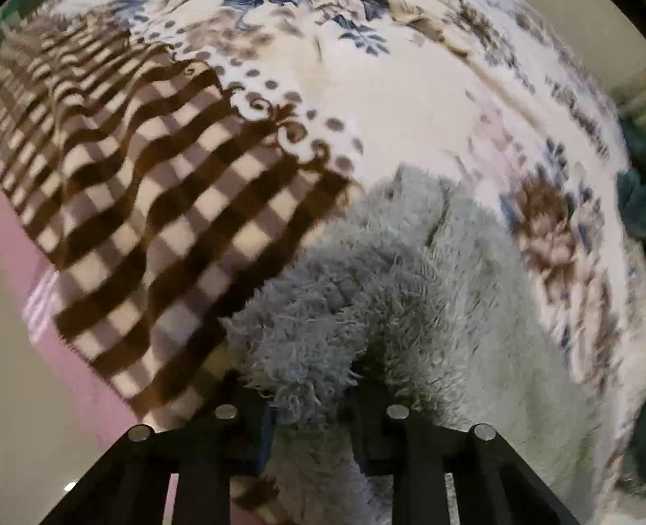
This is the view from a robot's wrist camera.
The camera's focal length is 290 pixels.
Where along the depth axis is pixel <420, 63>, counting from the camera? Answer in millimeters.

around 217 mm

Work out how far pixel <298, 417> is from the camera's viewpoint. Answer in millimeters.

around 91 mm

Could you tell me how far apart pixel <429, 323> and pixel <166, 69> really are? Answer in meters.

around 0.240 m

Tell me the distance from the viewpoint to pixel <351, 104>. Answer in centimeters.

around 18.2 cm

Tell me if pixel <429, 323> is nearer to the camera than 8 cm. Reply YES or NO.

NO

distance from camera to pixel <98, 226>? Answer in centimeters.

around 12.2 cm

